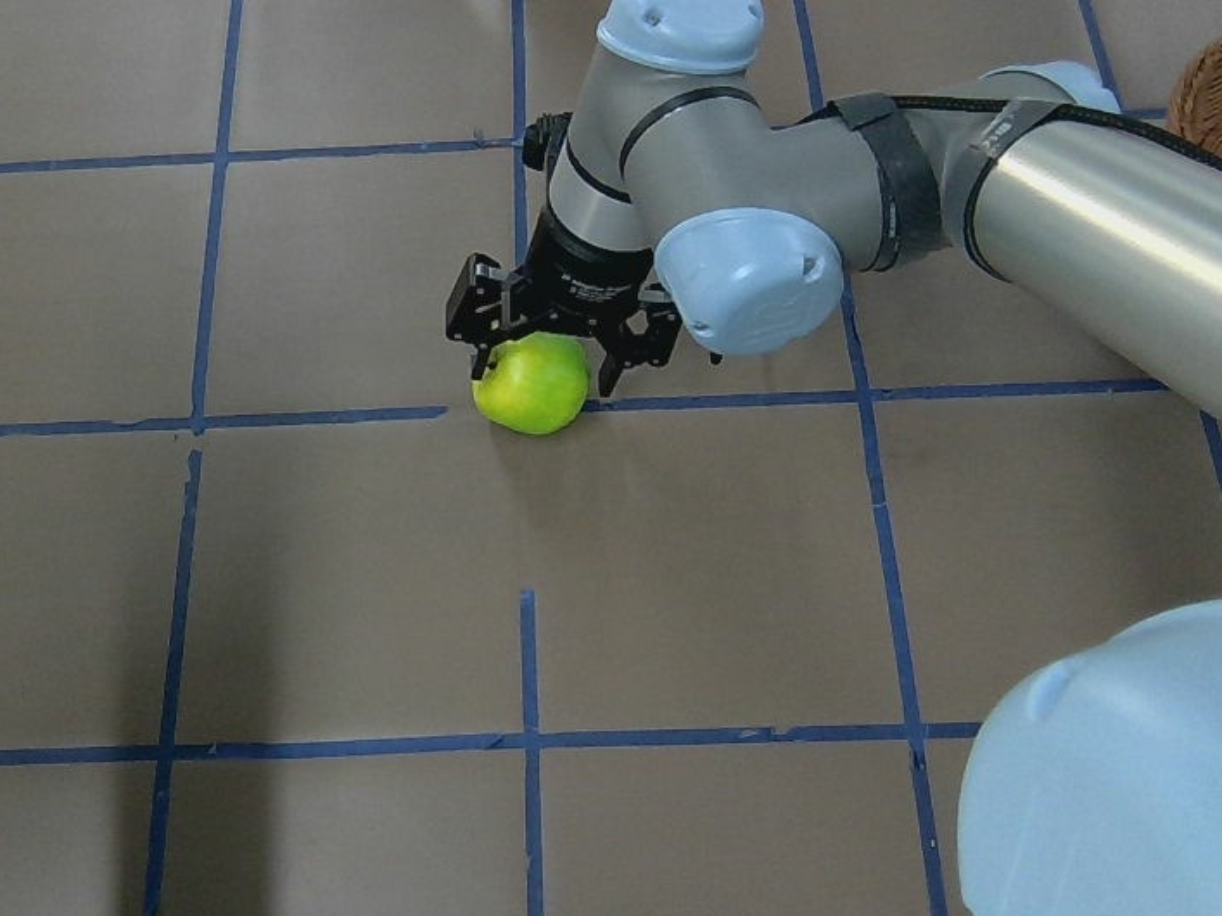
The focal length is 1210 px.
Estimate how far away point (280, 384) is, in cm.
90.5
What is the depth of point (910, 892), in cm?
73.8
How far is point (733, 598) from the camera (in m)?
0.821
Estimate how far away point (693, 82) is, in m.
0.575
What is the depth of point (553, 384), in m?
0.817
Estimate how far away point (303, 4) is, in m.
1.053
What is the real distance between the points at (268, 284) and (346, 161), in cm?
12.6
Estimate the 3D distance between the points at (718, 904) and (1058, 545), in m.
0.338
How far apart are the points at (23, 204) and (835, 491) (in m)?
0.678
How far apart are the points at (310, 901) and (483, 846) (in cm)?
11.2
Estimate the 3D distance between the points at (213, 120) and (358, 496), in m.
0.365
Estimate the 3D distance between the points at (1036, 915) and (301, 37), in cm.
94.6
